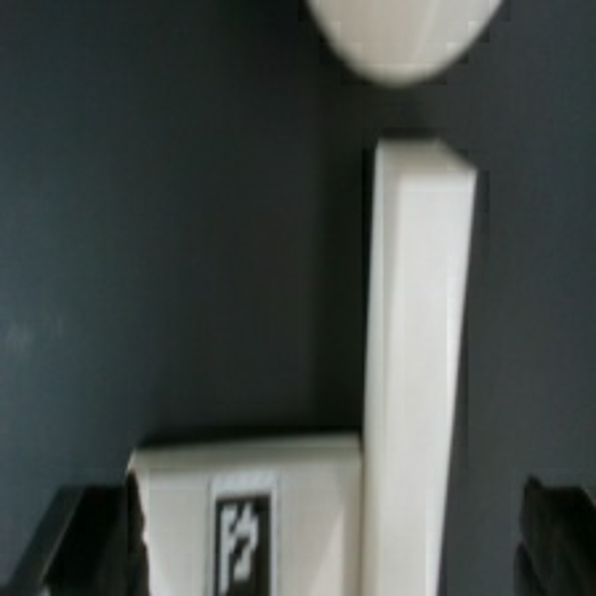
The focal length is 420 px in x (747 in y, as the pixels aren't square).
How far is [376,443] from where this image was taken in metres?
0.135

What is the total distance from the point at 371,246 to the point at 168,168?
0.069m

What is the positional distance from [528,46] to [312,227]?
0.077 m

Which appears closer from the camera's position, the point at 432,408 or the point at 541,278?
the point at 432,408

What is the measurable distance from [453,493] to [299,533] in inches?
2.51

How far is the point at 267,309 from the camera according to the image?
0.485 ft

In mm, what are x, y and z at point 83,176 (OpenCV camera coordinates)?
(-70, -21, 136)

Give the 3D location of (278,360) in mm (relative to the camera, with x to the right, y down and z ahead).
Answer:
(-9, 14, 152)

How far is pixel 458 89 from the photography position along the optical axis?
5.41 inches

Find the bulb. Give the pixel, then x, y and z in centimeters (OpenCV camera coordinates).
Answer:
(400, 33), at (2.2, -3.2, 9.3)

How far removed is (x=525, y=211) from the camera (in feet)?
0.481

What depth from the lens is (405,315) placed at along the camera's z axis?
0.119 meters

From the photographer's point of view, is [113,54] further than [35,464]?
No

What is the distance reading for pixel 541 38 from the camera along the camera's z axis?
0.136 meters

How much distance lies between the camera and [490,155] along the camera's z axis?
0.466ft

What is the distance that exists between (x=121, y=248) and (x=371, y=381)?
88mm

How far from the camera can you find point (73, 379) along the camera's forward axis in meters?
0.149

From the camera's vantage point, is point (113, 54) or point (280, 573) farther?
point (280, 573)
